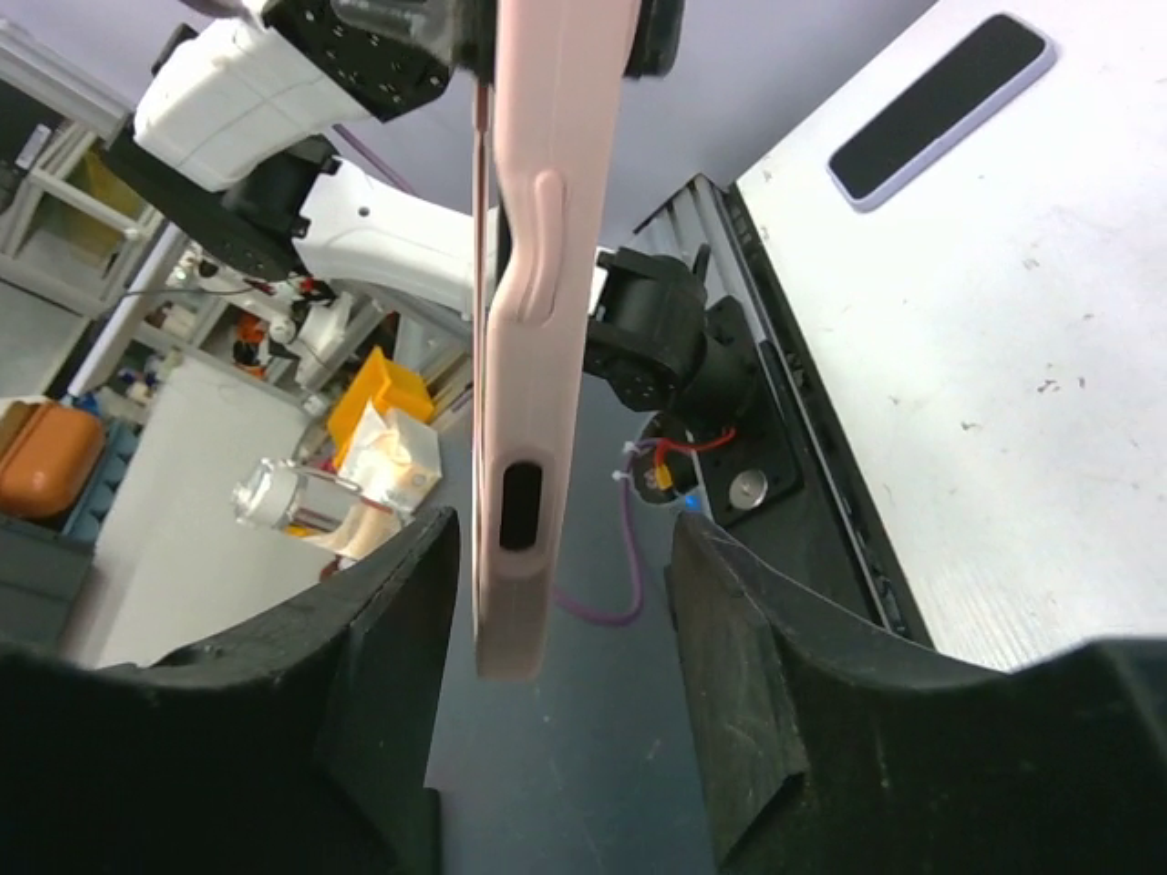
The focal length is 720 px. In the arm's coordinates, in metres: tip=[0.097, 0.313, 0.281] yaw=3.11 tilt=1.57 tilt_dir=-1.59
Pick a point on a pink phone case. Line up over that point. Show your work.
Pink phone case: at (566, 50)
Spot straight below the gripper: (1059, 775)
Offset right in the image ≈ 0.071 m, ignoring height (the point only appears left of the landing spot because of the viewpoint)
Offset up in the image ≈ -0.008 m, ignoring height (the point only appears above the landing spot because of the viewpoint)
Image right, in the arm's axes = (cos(yaw), sin(yaw)) = (cos(3.11), sin(3.11)) = (-1.000, 0.032)
Image up, in the arm's axes = (-sin(yaw), cos(yaw)) = (-0.032, -1.000)
Move = offset right × image right + offset up × image up = 0.071 × (-1.000, 0.032) + (-0.008) × (-0.032, -1.000) = (-0.071, 0.010) m
Target = tip + move = (0.097, 0.313) + (-0.071, 0.010) = (0.026, 0.323) m
Distance to move = √((-0.071)² + 0.010²) = 0.072 m
Lined up already (within 0.02 m)? 0.072 ≥ 0.02, so no
